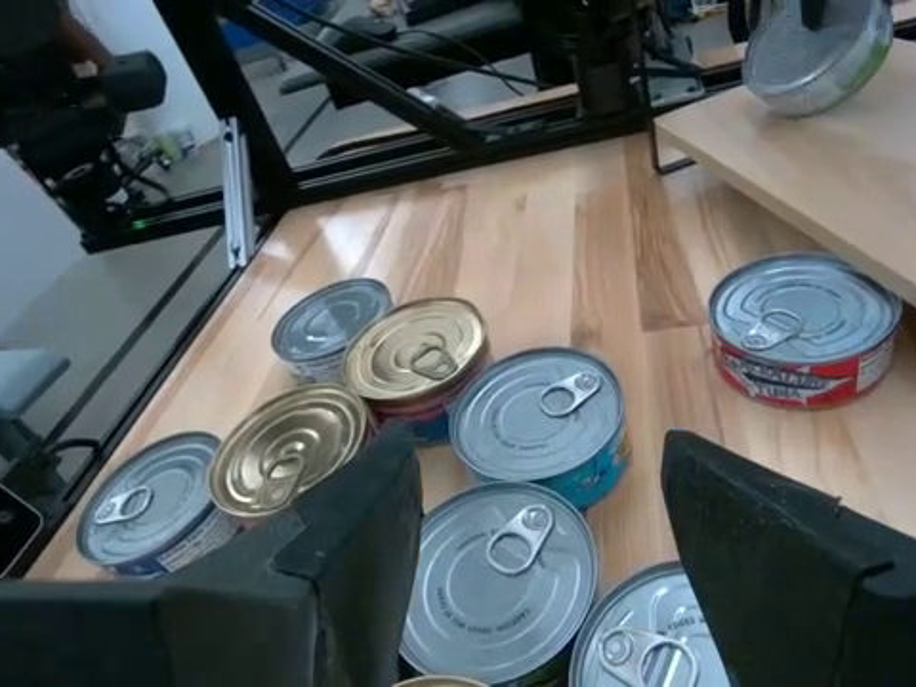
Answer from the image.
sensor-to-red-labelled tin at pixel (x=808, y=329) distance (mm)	294
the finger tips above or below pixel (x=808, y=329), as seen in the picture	below
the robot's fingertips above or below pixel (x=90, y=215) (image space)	below
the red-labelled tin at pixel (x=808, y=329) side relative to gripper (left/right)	right
